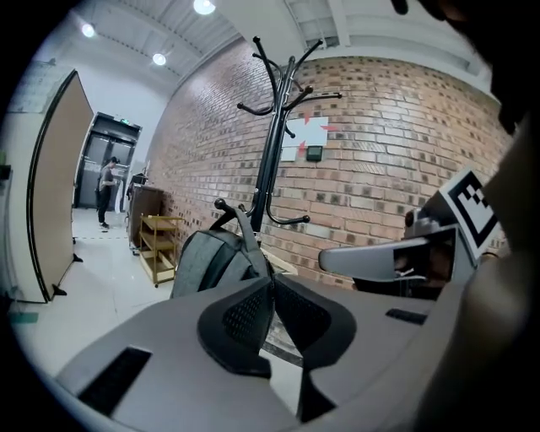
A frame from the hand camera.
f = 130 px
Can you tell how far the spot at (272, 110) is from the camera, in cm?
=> Approx. 31.9cm.
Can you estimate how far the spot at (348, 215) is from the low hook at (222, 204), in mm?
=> Approx. 566mm.
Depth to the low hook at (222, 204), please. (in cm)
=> Approx. 22.8cm.
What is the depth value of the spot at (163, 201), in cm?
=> Approx. 164.6cm.
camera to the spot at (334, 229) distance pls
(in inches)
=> Approx. 23.1in.
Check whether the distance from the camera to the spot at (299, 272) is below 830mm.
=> Yes.
